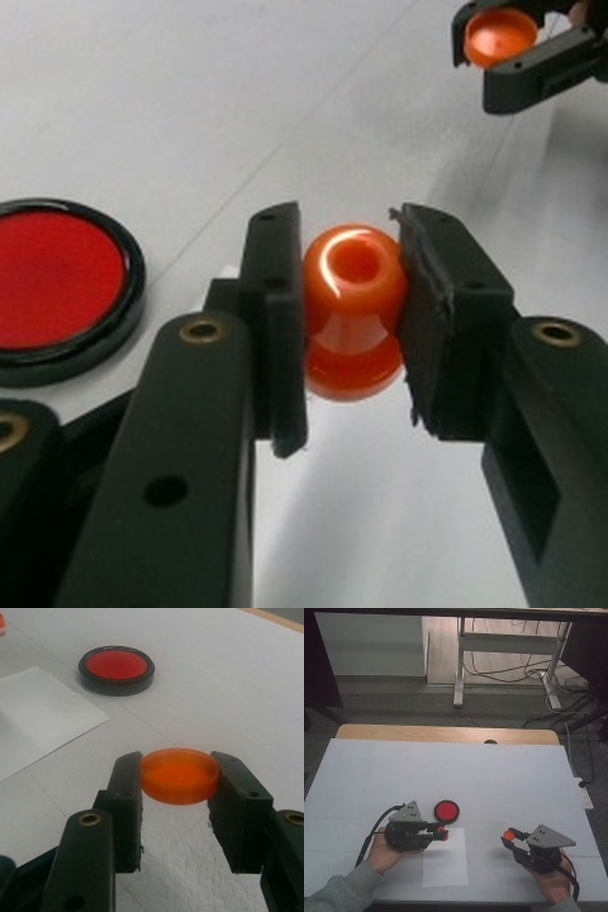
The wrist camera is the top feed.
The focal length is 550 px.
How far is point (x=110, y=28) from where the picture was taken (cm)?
28.7
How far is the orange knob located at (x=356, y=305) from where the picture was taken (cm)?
8.1
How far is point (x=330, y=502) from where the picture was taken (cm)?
16.0
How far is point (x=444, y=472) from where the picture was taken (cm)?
17.2
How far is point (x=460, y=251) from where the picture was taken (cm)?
7.2
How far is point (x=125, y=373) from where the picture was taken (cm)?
17.3
